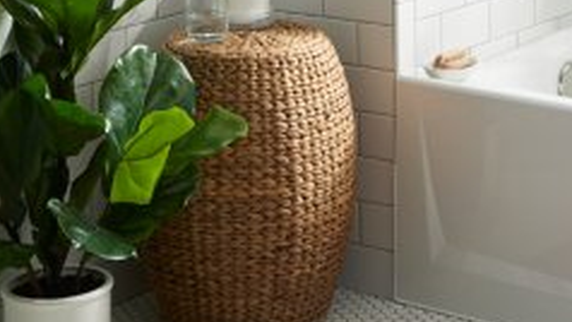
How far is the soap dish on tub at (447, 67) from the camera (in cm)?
407.0
